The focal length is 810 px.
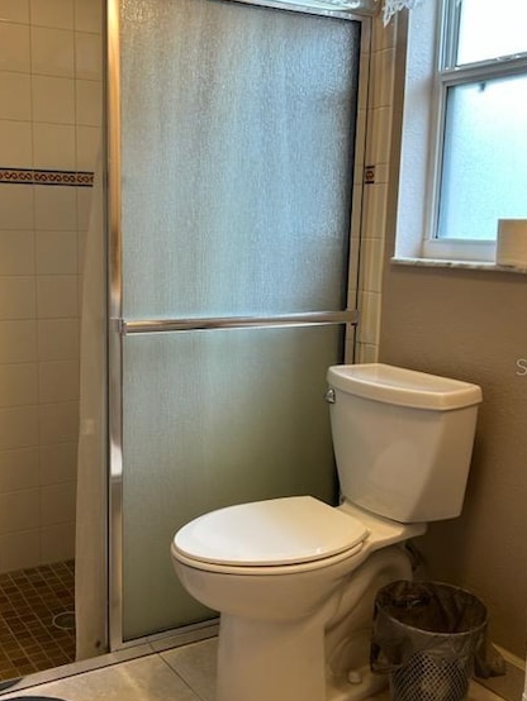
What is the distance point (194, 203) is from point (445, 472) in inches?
37.8

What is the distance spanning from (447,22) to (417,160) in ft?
1.24

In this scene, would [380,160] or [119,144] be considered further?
[380,160]

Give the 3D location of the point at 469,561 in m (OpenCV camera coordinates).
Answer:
(0.55, 0.57, 2.22)

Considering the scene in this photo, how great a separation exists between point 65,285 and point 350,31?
130cm

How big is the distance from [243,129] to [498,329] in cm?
87

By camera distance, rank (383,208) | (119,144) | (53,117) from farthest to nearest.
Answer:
(53,117) → (383,208) → (119,144)

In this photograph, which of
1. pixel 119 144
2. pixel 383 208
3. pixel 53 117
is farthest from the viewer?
pixel 53 117

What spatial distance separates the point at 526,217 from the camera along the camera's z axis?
2104mm

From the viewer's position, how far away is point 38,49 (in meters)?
2.77

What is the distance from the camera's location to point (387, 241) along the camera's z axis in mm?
2401

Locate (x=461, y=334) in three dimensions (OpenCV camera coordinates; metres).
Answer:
(0.52, -0.04, 2.18)

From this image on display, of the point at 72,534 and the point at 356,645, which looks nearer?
the point at 356,645

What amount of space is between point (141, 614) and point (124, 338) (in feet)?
2.64

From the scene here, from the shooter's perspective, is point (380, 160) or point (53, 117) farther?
point (53, 117)

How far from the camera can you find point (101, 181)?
80.4 inches

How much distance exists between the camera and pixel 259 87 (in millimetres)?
2267

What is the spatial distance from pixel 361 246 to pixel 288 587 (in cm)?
110

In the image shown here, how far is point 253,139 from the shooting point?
7.48 feet

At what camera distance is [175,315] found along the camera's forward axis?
2198 mm

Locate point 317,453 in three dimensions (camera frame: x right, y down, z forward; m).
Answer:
(0.17, 0.33, 2.56)

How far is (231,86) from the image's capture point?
7.26ft

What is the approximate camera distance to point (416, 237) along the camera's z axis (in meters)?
2.39
